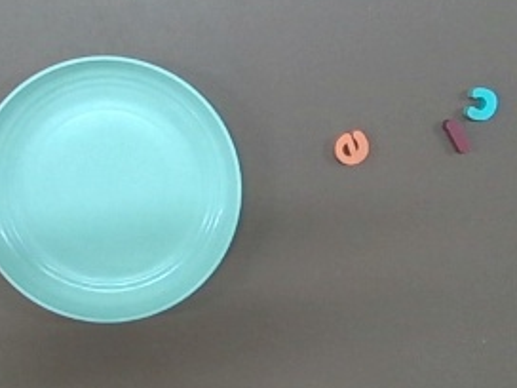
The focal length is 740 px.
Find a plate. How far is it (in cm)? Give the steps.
Pixel: (107, 168)
Edge pixels: (105, 58), (105, 322)
Size in pixels = 322 - 58 = 264 px
Actual size ~ 19.6 cm
Distance from the camera = focal length * actual size / size in pixels = 740 * 19.6 / 264 = 54.9 cm
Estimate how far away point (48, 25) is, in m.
0.541
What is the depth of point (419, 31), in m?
0.550
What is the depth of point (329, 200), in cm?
57.0
